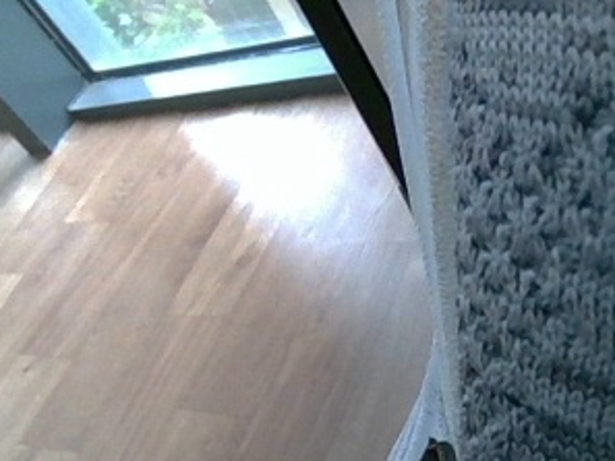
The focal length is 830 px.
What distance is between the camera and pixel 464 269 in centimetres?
7.4

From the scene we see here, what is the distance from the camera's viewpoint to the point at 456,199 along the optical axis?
0.08 m

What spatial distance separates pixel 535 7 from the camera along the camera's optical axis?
0.220ft

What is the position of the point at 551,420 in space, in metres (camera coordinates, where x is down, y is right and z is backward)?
(0.015, 0.020, -0.064)

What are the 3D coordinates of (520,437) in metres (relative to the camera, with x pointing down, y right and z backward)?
(0.017, 0.018, -0.067)

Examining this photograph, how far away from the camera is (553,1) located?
6.5 cm

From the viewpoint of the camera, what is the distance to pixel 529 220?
6.7 cm

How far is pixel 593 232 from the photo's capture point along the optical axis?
0.201 ft

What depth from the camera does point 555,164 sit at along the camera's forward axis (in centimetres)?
6.5

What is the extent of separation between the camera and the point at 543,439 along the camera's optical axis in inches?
2.56

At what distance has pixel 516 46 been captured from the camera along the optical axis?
6.9cm

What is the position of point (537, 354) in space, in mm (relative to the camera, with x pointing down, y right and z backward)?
(10, 19, -66)
